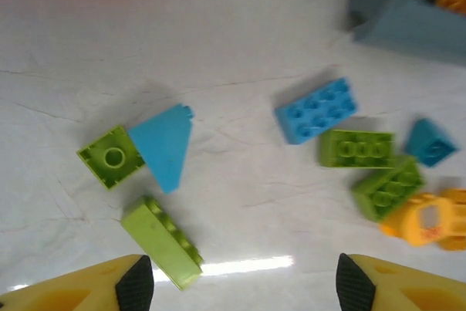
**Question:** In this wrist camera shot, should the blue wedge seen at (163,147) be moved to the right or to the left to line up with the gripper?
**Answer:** right

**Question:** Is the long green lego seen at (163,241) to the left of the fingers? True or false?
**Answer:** True.

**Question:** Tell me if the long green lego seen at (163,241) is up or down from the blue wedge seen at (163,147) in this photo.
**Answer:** down

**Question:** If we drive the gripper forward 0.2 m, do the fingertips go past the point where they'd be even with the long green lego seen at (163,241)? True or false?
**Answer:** True.

